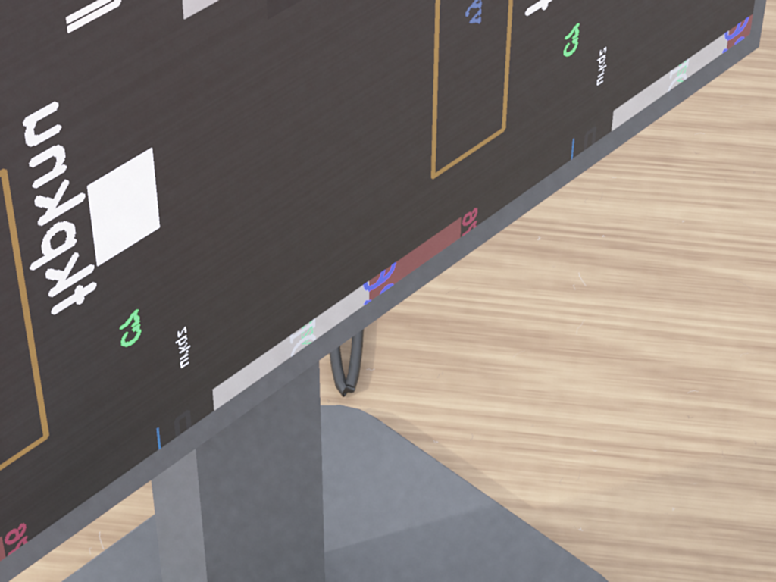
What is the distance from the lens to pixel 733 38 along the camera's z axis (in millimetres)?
748

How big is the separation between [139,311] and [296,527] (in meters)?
0.168

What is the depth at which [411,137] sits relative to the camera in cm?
61.8

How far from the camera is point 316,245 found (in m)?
0.608

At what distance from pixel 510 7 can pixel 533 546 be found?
9.21 inches

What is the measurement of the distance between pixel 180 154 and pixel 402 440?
11.46 inches

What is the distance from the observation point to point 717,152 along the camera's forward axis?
95.9 cm

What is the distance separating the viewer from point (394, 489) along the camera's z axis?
0.787 m

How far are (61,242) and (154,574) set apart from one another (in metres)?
0.264

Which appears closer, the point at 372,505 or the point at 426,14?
the point at 426,14

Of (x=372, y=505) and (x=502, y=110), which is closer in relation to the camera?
(x=502, y=110)

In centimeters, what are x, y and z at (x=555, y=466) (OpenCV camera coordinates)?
(6.8, 7.1, 80.9)

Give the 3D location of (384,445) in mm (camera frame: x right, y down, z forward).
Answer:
(-1, 62, 804)

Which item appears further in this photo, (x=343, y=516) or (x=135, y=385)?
(x=343, y=516)

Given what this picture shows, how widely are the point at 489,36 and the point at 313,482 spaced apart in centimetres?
17.3

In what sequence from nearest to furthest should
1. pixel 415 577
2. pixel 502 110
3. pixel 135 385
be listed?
pixel 135 385 < pixel 502 110 < pixel 415 577

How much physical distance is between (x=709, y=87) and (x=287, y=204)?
45.9 centimetres

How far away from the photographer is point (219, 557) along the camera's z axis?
0.674 m

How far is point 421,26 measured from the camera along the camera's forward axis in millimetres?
593

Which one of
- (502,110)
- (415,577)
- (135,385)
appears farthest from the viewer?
(415,577)

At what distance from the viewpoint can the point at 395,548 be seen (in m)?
0.764

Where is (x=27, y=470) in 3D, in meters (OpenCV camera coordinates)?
(-0.100, 0.050, 0.555)

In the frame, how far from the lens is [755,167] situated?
95.1cm
